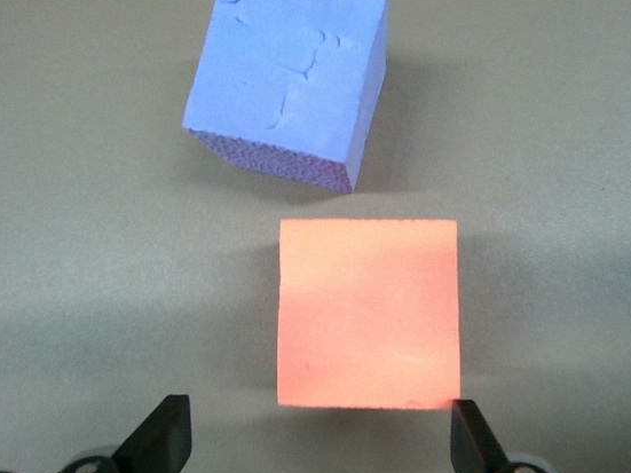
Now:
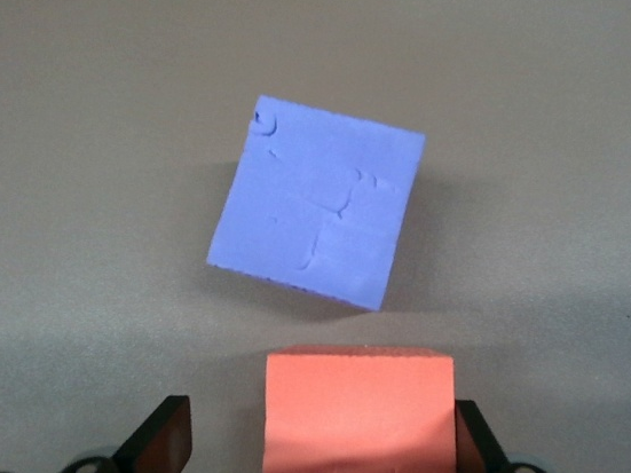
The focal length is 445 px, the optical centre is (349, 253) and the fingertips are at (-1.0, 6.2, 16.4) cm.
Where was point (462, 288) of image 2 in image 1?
[440, 166]
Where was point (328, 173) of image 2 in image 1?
[293, 36]
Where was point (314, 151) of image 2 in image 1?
[279, 15]
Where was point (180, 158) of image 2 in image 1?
[162, 55]
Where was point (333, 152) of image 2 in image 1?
[297, 15]
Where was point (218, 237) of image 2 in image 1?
[191, 103]
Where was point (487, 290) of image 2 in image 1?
[465, 168]
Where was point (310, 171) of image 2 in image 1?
[276, 35]
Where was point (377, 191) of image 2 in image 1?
[341, 51]
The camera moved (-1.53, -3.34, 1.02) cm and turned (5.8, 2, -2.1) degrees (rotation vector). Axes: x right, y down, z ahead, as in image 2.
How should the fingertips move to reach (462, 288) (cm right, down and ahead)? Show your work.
Same point in image 1: (440, 166)
Lens distortion: small
Without the rotation = (440, 166) rotated by (-5.8, -2, 2.1) degrees = (425, 215)
Shift in y = 215 - 288 = -73 px
Pixels from centre = 215 - 253 = -38 px
Depth = (focal length * move down - pixels from centre * move ahead) / shift = (445 * (-3.34) - (-38) * 1.02) / (-73) = (-1486.3 - (-38.76)) / (-73) = -1447.54 / (-73) = 19.8 cm
Right of the camera = (x - centre x) * depth / focal length = (462 - 349) * 19.8 / 445 = 5.0 cm
Down from the camera = (y - centre y) * depth / focal length = (288 - 253) * 19.8 / 445 = 1.6 cm
Offset = (right, down, depth) - fingertips = (5.0, 1.6, 19.8) - (-1.0, 6.2, 16.4) = (6.0, -4.6, 3.4) cm
Would closing now pinch that exact spot? no
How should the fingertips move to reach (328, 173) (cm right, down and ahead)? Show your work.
Same point in image 1: (293, 36)
Lens distortion: small
Without the rotation = (293, 36) rotated by (-5.8, -2, 2.1) degrees = (287, 86)
Shift in y = 86 - 173 = -87 px
Pixels from centre = 86 - 253 = -167 px
Depth = (focal length * move down - pixels from centre * move ahead) / shift = (445 * (-3.34) - (-167) * 1.02) / (-87) = (-1486.3 - (-170.34)) / (-87) = -1315.96 / (-87) = 15.1 cm
Right of the camera = (x - centre x) * depth / focal length = (328 - 349) * 15.1 / 445 = -0.7 cm
Down from the camera = (y - centre y) * depth / focal length = (173 - 253) * 15.1 / 445 = -2.7 cm
Offset = (right, down, depth) - fingertips = (-0.7, -2.7, 15.1) - (-1.0, 6.2, 16.4) = (0.3, -8.9, -1.3) cm
Would closing now pinch that exact spot? no
